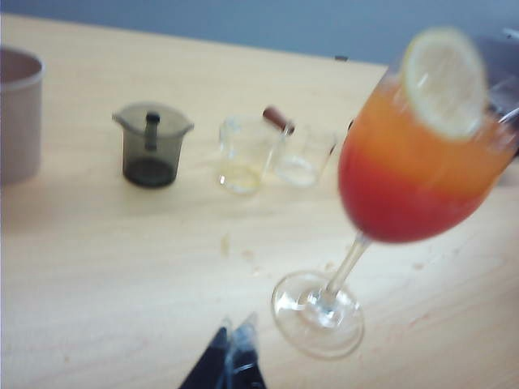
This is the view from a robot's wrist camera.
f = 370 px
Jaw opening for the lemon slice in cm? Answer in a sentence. My estimate is 3.5 centimeters.
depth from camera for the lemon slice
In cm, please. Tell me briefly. Approximately 15.0 centimeters.
